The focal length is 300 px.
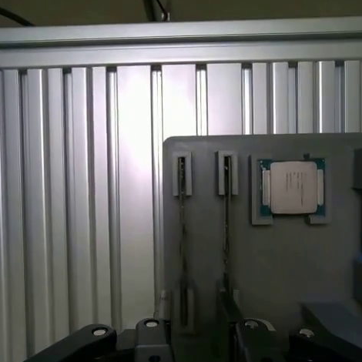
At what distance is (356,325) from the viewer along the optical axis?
22.0 centimetres

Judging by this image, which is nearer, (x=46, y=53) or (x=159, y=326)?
(x=159, y=326)

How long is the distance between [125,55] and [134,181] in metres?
0.112

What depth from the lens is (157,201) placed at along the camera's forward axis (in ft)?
0.886

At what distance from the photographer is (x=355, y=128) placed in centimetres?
26.8

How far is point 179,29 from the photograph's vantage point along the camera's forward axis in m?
0.266

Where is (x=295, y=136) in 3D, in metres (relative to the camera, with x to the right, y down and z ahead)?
(0.097, -0.038, 0.261)

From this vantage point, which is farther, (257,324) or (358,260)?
(358,260)

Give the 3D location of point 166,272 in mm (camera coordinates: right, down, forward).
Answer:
(-13, 80, 262)

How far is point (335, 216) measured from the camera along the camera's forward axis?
0.853 feet

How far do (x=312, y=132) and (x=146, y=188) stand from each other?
15.4cm

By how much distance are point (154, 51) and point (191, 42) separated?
0.034 m

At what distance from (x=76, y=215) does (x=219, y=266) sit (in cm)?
13.4

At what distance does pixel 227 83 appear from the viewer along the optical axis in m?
0.268

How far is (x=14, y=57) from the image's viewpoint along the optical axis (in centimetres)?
26.7

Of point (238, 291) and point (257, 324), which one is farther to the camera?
point (238, 291)

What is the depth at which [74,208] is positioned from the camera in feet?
0.881
